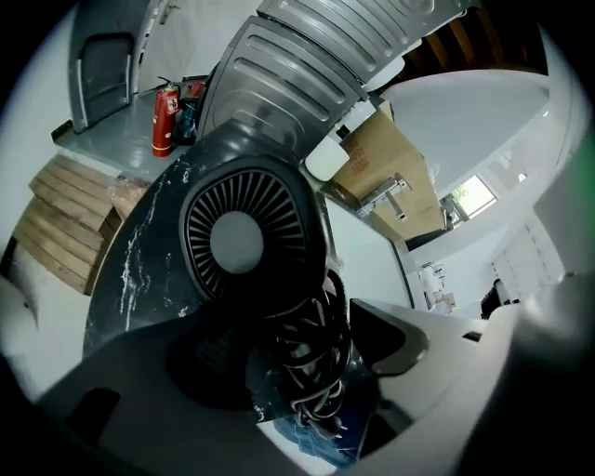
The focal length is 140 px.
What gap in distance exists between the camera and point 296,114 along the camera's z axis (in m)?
0.45

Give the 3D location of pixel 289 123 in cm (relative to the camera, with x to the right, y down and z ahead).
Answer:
(-3.8, -46.4, 48.2)

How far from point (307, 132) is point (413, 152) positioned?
0.42 metres

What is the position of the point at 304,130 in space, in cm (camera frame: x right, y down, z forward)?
(2.3, -44.6, 50.9)

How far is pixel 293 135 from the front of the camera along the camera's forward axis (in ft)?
1.73

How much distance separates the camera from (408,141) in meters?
0.39

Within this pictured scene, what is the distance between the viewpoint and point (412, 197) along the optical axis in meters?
0.47

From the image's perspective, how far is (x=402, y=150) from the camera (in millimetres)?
405

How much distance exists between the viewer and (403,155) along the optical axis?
1.322 feet

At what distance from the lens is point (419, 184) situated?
0.41m

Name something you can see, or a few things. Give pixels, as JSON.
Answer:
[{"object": "hair dryer", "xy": [244, 237]}]

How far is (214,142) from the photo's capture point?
0.638 feet
